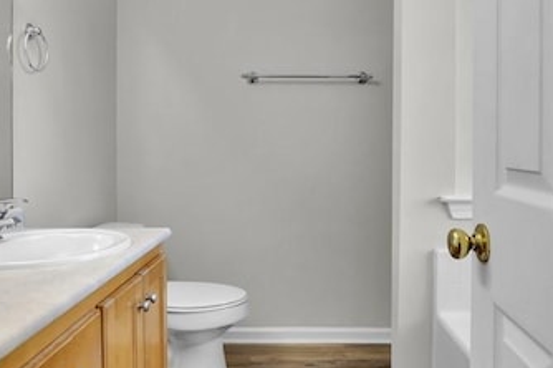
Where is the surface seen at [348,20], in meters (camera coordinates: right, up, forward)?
(0.41, 0.92, 2.93)

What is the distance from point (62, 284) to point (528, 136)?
95 centimetres

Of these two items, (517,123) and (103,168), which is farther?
(103,168)

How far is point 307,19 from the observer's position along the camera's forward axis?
2.94 m

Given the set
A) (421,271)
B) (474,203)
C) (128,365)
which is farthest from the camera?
(421,271)

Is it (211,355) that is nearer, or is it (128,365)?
(128,365)

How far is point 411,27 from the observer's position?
6.04 ft

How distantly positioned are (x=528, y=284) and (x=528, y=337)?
75mm

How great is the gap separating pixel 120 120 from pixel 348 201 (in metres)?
1.36

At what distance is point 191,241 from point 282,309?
0.64 metres

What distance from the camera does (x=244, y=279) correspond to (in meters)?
3.07

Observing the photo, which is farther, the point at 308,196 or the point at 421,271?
the point at 308,196

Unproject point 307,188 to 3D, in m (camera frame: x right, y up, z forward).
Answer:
(0.18, -0.02, 3.03)

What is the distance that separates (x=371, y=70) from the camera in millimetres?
2951

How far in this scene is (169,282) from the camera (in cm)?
283

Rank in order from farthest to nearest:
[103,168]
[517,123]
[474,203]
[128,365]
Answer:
[103,168] → [128,365] → [474,203] → [517,123]

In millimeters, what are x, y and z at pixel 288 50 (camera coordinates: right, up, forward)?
(72, 752, 2963)

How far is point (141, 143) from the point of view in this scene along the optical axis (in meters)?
3.02

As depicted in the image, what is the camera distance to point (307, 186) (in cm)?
303

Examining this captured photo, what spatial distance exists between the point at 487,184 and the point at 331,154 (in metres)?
2.18

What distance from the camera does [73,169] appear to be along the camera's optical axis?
2.45 metres

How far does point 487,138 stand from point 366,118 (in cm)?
217

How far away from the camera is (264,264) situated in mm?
3069
